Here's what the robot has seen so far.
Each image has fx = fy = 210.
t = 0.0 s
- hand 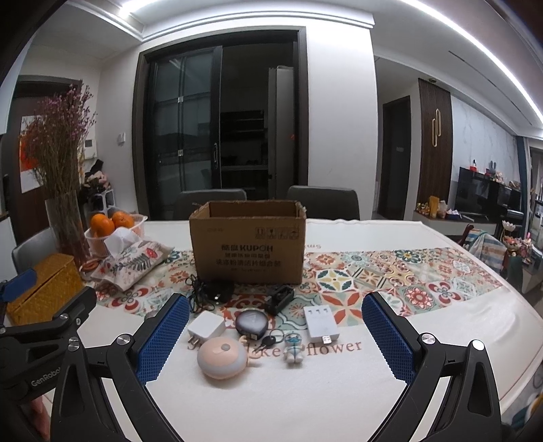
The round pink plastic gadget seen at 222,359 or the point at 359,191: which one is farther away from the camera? the point at 359,191
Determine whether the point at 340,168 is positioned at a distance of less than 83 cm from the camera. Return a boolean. false
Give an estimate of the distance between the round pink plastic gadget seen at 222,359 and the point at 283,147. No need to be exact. about 176 cm
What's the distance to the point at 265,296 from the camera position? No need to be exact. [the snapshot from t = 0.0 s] about 41 cm
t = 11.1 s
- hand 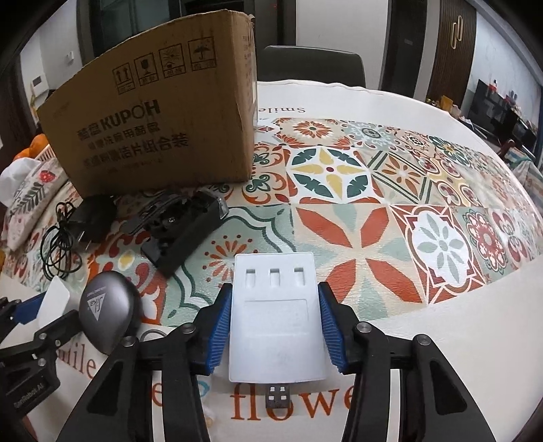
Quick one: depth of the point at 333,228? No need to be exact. about 16 cm
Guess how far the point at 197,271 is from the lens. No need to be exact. about 14 cm
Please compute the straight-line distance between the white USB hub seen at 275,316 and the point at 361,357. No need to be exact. about 5 cm
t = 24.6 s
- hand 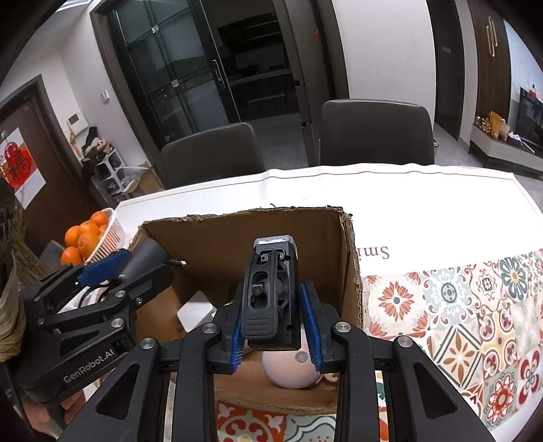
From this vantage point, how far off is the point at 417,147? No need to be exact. about 50 cm
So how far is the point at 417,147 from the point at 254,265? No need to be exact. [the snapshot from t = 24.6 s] about 67 cm
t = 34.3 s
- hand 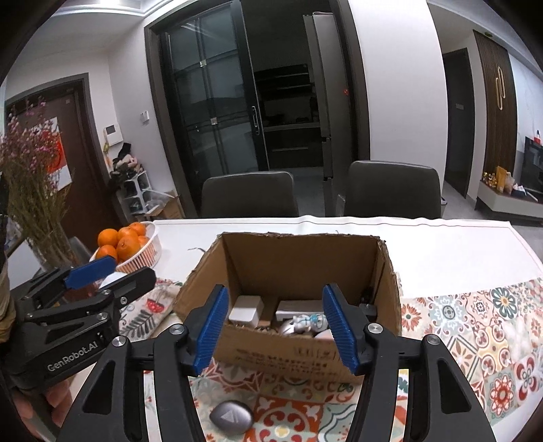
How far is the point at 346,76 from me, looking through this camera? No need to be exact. about 106 cm
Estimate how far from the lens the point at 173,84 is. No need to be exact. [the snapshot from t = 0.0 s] about 137 cm
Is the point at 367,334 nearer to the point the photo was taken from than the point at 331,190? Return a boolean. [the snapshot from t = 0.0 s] true
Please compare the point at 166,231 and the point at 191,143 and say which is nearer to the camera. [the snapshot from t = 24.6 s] the point at 166,231
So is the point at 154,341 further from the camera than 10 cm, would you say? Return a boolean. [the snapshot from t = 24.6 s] false
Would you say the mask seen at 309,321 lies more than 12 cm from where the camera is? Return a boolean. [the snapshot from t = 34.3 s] true
